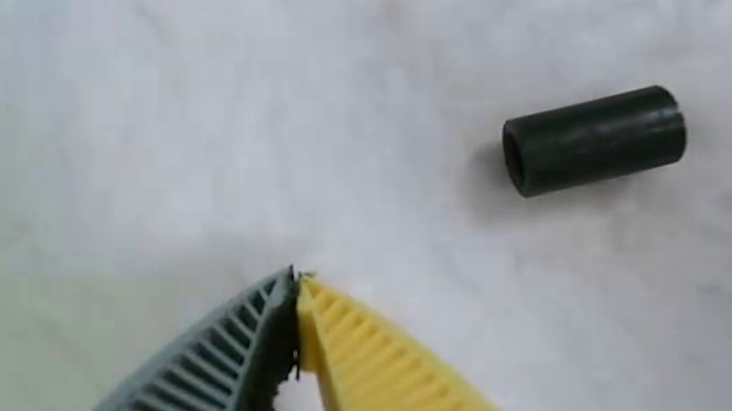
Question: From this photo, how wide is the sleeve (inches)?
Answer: 0.7 in

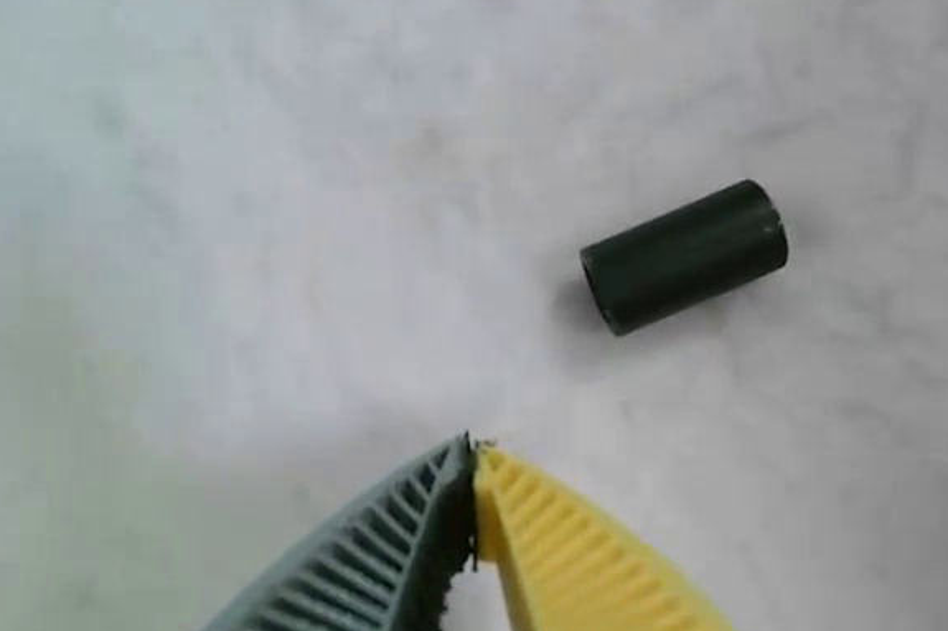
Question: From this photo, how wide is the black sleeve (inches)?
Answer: 0.7 in

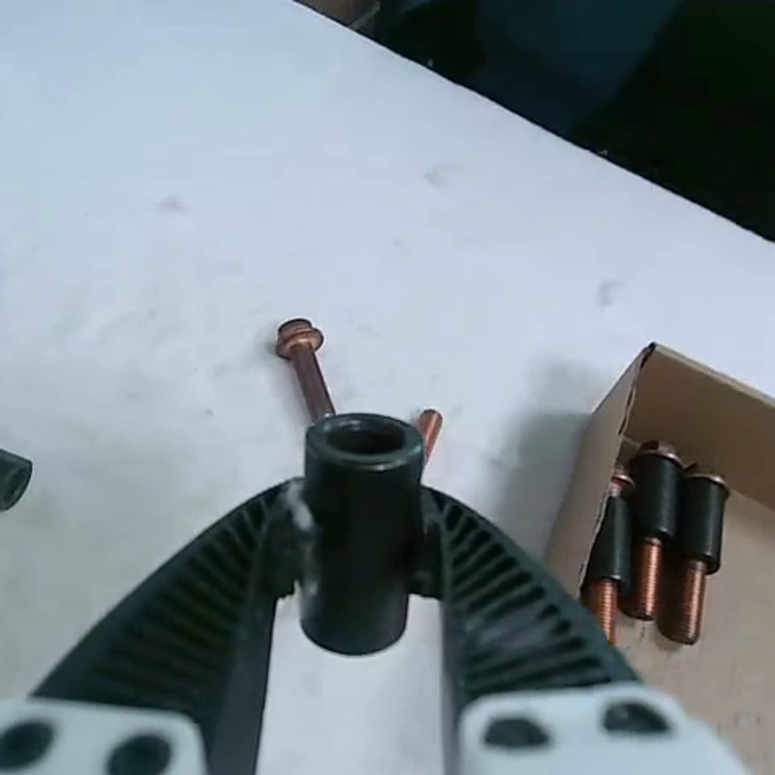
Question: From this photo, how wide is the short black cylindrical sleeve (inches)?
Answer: 0.8 in

